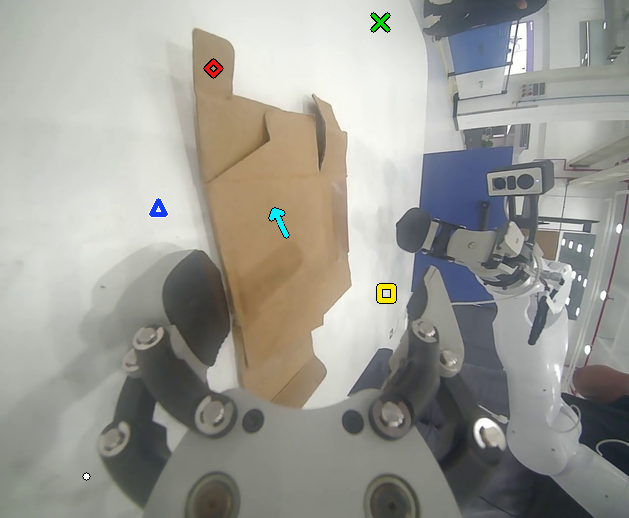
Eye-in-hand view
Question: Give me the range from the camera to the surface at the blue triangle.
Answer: 0.097 m

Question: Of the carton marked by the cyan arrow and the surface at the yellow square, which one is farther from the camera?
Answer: The surface at the yellow square

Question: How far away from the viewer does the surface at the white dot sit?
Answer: 0.083 m

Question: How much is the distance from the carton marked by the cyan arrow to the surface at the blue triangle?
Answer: 0.060 m

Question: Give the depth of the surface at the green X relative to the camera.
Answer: 0.266 m

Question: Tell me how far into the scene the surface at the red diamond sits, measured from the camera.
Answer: 0.100 m

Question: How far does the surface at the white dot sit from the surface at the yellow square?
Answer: 0.425 m

